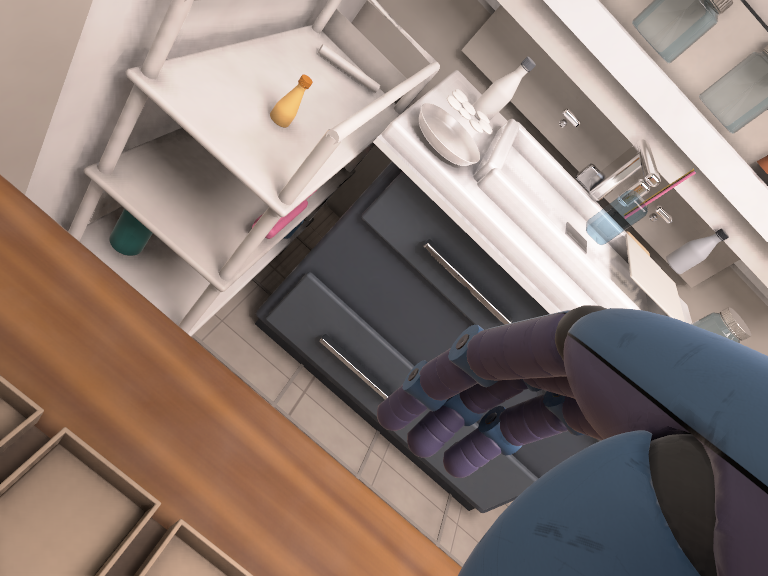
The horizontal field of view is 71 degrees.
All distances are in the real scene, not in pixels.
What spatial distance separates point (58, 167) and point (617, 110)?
1317mm

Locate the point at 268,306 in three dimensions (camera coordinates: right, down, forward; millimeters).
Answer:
(-310, 50, 1441)

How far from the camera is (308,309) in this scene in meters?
1.374

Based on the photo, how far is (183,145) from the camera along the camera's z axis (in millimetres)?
1122

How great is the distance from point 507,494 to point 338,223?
2.896ft

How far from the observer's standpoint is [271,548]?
383 millimetres

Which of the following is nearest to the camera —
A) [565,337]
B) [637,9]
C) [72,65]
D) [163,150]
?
[565,337]

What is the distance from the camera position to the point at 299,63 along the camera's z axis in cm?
117.1

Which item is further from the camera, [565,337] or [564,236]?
[564,236]

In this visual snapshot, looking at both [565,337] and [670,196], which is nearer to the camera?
[565,337]

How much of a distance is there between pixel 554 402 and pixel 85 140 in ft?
3.168

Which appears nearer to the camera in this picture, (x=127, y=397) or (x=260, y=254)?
(x=127, y=397)

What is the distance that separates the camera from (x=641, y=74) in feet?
4.400

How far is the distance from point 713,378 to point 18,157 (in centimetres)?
92.4

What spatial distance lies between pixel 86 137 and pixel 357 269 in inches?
24.33

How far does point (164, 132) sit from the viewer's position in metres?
1.159

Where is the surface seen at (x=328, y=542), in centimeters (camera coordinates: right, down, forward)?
(-4.3, 19.6, 41.4)

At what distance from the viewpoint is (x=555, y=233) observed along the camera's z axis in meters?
1.103

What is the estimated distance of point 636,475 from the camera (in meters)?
0.077

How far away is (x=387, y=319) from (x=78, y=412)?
3.290ft

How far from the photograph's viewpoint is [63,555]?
0.300 metres

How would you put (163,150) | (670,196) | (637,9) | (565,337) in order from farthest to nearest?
(670,196) > (637,9) > (163,150) > (565,337)

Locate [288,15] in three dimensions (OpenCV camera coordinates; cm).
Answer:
(-22.0, -62.7, 123.2)
